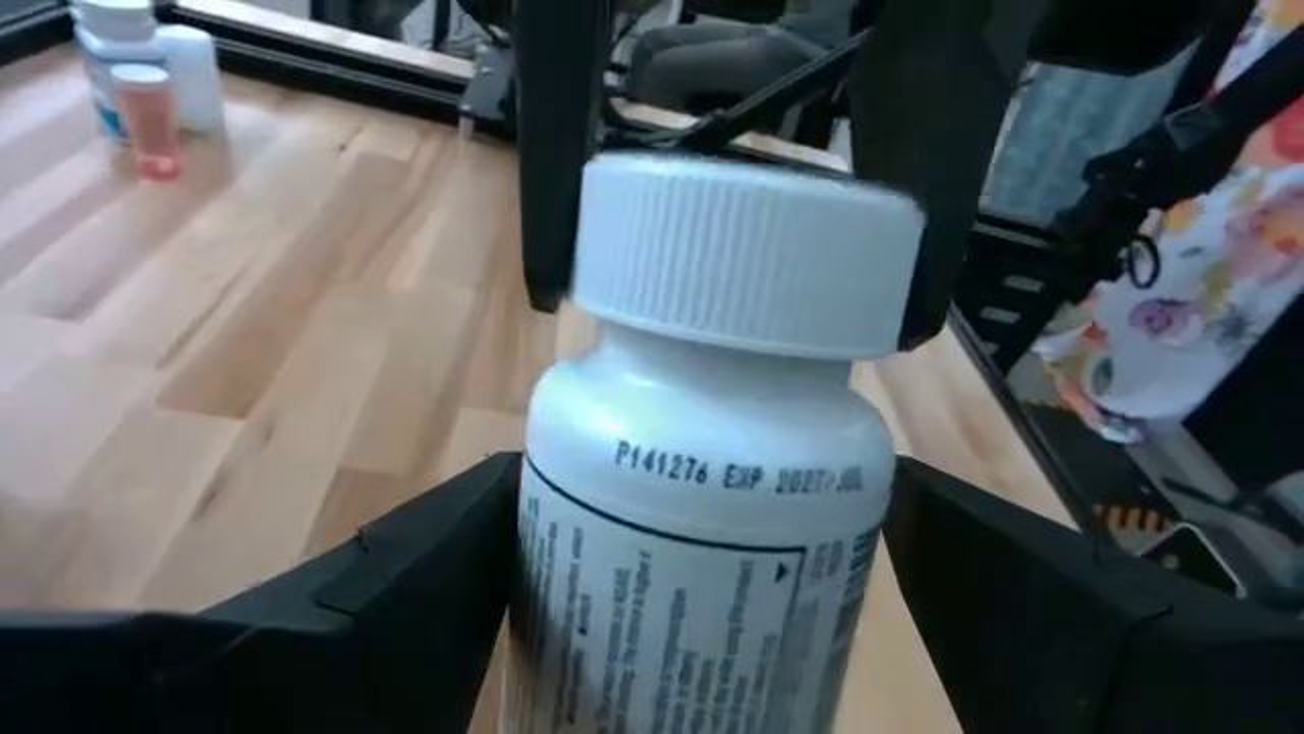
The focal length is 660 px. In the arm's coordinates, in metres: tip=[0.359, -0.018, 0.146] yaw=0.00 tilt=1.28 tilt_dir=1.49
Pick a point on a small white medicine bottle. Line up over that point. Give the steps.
Small white medicine bottle: at (708, 476)
Spot straight below the gripper: (716, 487)
Offset right in the image ~ -0.010 m
Offset up in the image ~ -0.023 m
Image right, in the arm's axes = (cos(yaw), sin(yaw)) = (cos(0.00), sin(0.00)) = (1.000, 0.000)
Image up, in the arm's axes = (-sin(yaw), cos(yaw)) = (0.000, 1.000)
Move = offset right * image right + offset up * image up = -0.010 * (1.000, 0.000) + (-0.023) * (0.000, 1.000) = (-0.010, -0.023) m
New position = tip + move = (0.359, -0.018) + (-0.010, -0.023) = (0.349, -0.041) m
Distance to move = sqrt((-0.010)**2 + (-0.023)**2) = 0.025 m
Lined up already (within 0.02 m)? 0.025 >= 0.02, so no
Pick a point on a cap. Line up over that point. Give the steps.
Cap: at (740, 255)
Spot straight below the gripper: (716, 487)
Offset right in the image ~ -0.012 m (measured parallel to the ground, though from here the point appears right of the landing spot)
Offset up in the image ~ -0.008 m (measured parallel to the ground, though from here the point appears above the landing spot)
Image right, in the arm's axes = (cos(yaw), sin(yaw)) = (cos(0.00), sin(0.00)) = (1.000, 0.000)
Image up, in the arm's axes = (-sin(yaw), cos(yaw)) = (0.000, 1.000)
Move = offset right * image right + offset up * image up = -0.012 * (1.000, 0.000) + (-0.008) * (0.000, 1.000) = (-0.012, -0.008) m
New position = tip + move = (0.359, -0.018) + (-0.012, -0.008) = (0.347, -0.026) m
Distance to move = sqrt((-0.012)**2 + (-0.008)**2) = 0.014 m
Lined up already (within 0.02 m)? 0.014 < 0.02, so yes
